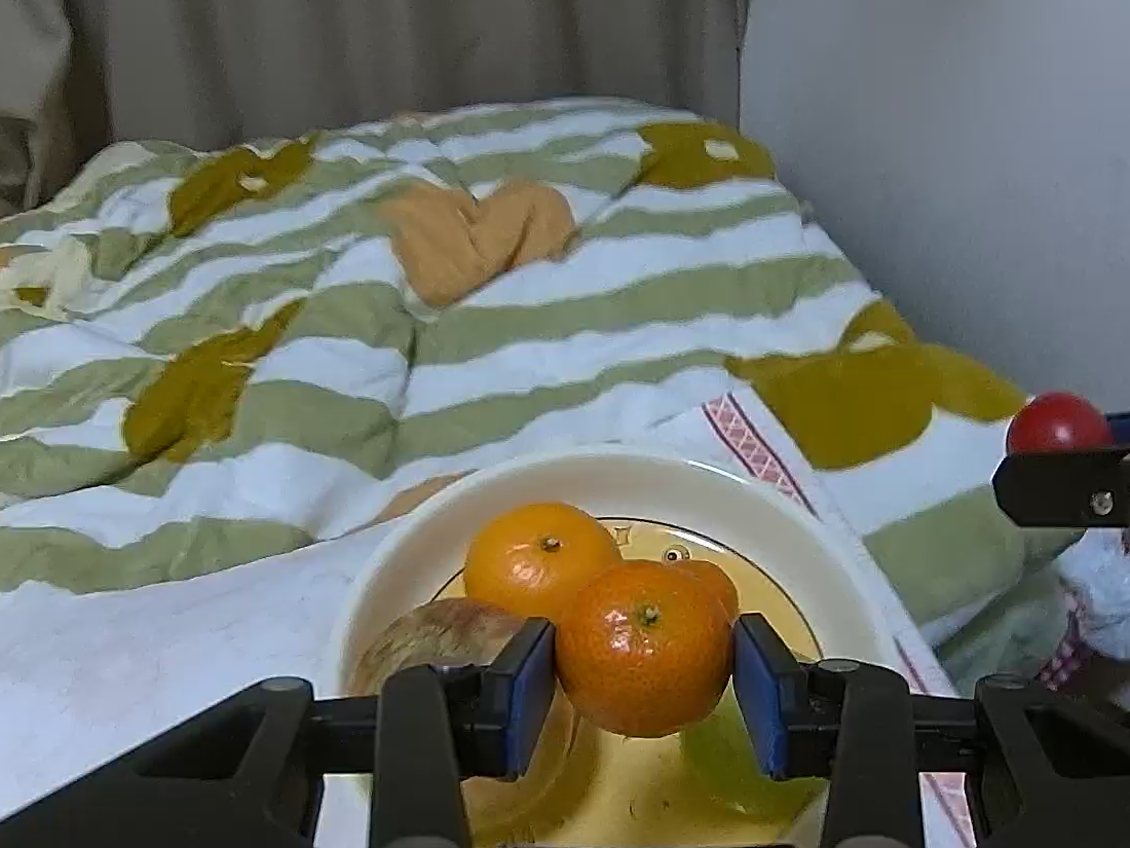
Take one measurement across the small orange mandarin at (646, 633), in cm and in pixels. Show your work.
Real size ≈ 3.6 cm
Edge pixels: (646, 560), (646, 738)
Apparent size = 738 - 560 = 178 px
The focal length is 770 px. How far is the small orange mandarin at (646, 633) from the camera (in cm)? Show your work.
Depth = focal length · real size / apparent size = 770 · 3.6 / 178 = 15.6 cm
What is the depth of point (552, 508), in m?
0.276
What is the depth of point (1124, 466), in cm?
13.6
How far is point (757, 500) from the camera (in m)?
0.312
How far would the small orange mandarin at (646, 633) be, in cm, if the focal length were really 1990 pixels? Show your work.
Depth = focal length · real size / apparent size = 1990 · 3.6 / 178 = 40.2 cm
